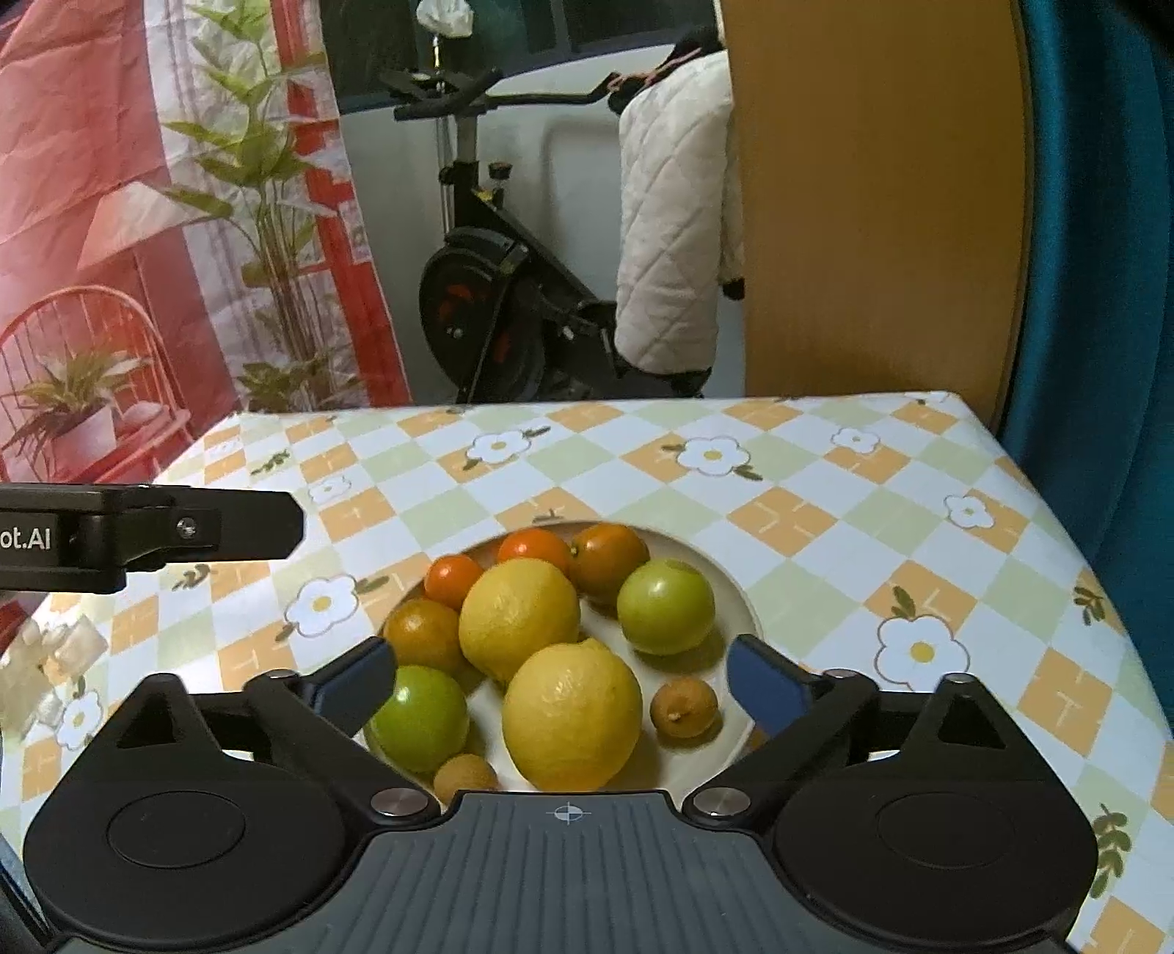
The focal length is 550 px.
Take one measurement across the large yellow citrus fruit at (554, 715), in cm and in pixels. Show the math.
True span ≈ 5.4 cm
Edges: (502, 715), (642, 715)
Apparent span = 642 − 502 = 140 px
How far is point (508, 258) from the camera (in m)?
1.136
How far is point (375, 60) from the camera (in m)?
1.178
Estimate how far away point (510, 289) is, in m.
1.192
